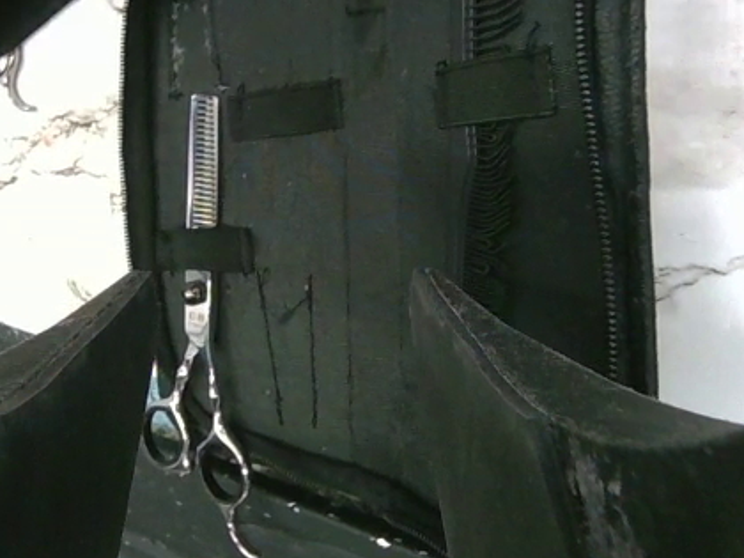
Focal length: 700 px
Should a person facing the camera turn left to look at the plain scissors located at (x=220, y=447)?
=> no
Which way, right or left, should you tell someone standing behind the camera and facing the same way to turn so the plain scissors is straight ahead?
=> left
